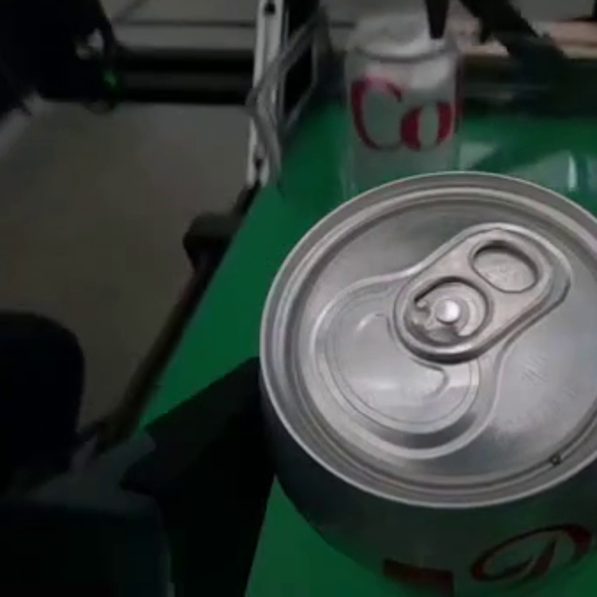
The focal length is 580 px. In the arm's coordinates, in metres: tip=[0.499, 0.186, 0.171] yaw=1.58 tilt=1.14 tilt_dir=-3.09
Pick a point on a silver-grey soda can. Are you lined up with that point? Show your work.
Silver-grey soda can: at (468, 391)
Going straight down, the gripper lands at: (440, 378)
Gap right in the image ≈ 0.003 m
Gap up in the image ≈ -0.022 m
Image right, in the arm's axes = (cos(yaw), sin(yaw)) = (cos(1.58), sin(1.58)) = (-0.009, 1.000)
Image up, in the arm's axes = (-sin(yaw), cos(yaw)) = (-1.000, -0.009)
Move = gap right * image right + gap up * image up = 0.003 * (-0.009, 1.000) + (-0.022) * (-1.000, -0.009) = (0.022, 0.003) m
Goal = tip + move = (0.499, 0.186) + (0.022, 0.003) = (0.521, 0.189) m
Distance to move = sqrt(0.022^2 + 0.003^2) = 0.022 m
Lined up (within 0.02 m)? 0.022 >= 0.02, so no
